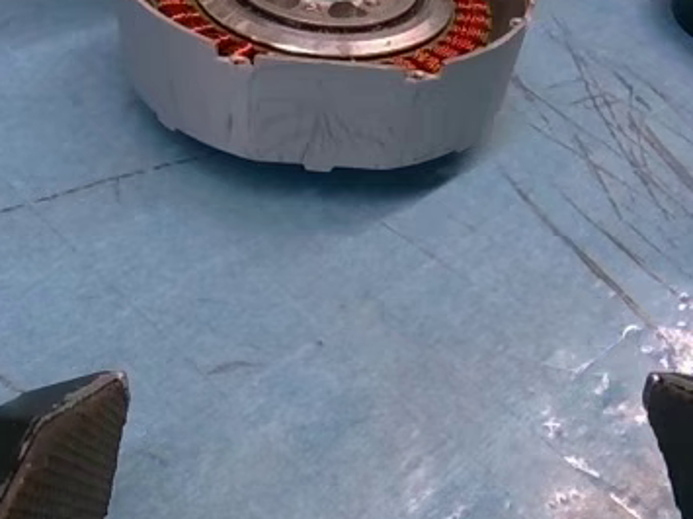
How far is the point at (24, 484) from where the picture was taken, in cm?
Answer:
From the lens, the point at (24, 484) is about 6.8 cm away.
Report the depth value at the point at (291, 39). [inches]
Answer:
The point at (291, 39) appears at a camera distance of 6.3 in.
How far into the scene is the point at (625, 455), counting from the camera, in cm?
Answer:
Seen from the camera, the point at (625, 455) lies at a depth of 13.0 cm.
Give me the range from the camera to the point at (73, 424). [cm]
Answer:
The distance from the camera to the point at (73, 424) is 8.2 cm.
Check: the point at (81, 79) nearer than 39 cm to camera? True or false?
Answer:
True
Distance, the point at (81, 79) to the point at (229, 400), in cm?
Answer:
In the real scene, the point at (81, 79) and the point at (229, 400) are separated by 9.8 cm, point to point.
